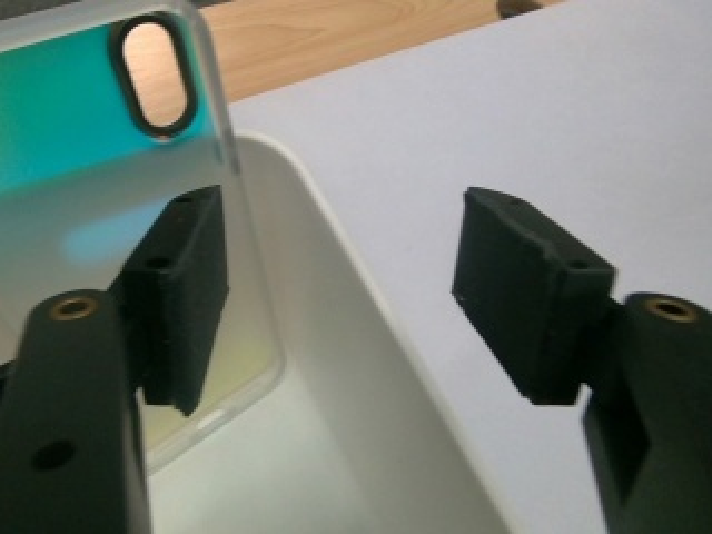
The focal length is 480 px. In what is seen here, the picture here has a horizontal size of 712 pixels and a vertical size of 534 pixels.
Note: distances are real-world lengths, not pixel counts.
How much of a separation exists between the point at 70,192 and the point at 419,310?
163mm

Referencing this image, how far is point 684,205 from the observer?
1.041 feet

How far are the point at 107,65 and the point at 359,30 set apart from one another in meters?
0.271

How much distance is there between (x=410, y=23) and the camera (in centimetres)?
35.7

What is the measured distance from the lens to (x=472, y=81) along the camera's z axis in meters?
0.319

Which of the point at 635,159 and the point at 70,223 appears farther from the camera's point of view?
the point at 635,159

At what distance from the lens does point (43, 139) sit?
0.103 meters

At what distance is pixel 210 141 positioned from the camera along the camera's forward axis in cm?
12.8

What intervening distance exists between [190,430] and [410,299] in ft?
0.381

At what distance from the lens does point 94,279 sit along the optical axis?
127mm

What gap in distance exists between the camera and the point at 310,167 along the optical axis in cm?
25.6

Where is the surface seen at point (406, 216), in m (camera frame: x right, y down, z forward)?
(0.026, -0.026, 0.258)

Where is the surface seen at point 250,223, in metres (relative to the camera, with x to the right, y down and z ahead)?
(-0.034, -0.014, 0.153)

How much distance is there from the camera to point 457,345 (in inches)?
9.18

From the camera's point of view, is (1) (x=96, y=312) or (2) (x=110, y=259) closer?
(1) (x=96, y=312)

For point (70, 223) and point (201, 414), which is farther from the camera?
point (201, 414)

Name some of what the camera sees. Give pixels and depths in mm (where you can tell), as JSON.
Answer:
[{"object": "translucent phone case", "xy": [41, 123], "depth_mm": 101}, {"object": "white bin", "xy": [374, 368]}]

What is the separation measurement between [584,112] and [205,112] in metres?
0.290
